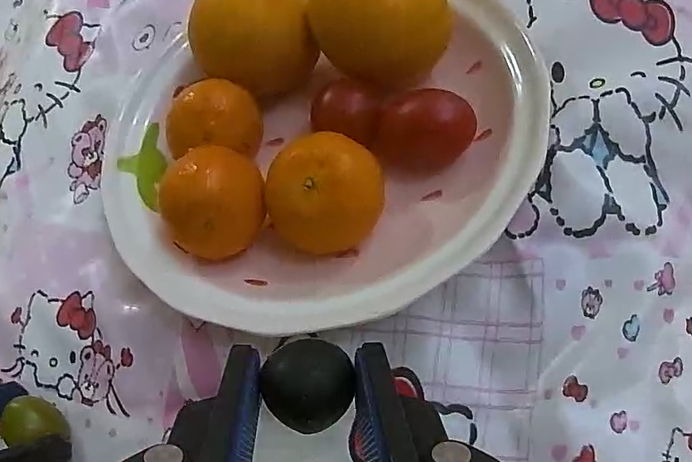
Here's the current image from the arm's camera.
The red tomato @ (426, 129) measures 3.7 centimeters across.
From where the picture was taken, the plate @ (444, 220) is about 18.6 centimeters away.
